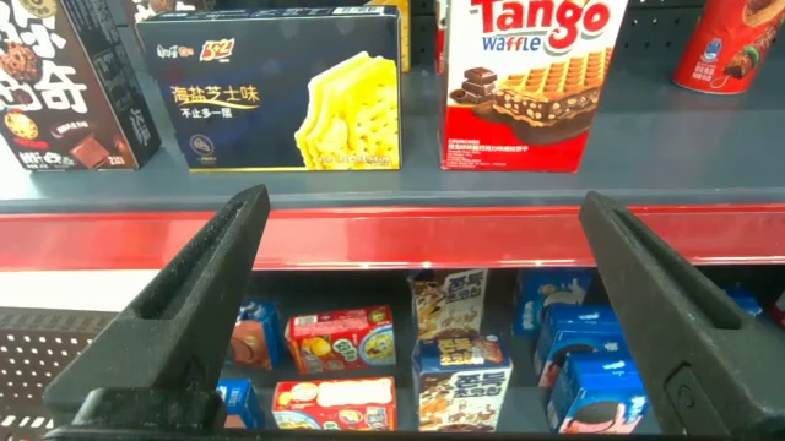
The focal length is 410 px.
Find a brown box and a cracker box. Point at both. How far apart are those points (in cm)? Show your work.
Brown box: pixel (77, 126), depth ≈ 28.9 cm
Cracker box: pixel (530, 47), depth ≈ 24.4 cm
Difference across the image ≈ 30.8 cm
Depth difference = 28.9 - 24.4 = 4.5 cm
Total distance = sqrt(difference across the image^2 + depth difference^2) = sqrt(30.8^2 + 4.5^2) = 31.1 cm
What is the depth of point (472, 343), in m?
0.489
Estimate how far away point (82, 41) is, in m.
0.259
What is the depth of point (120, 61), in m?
0.295
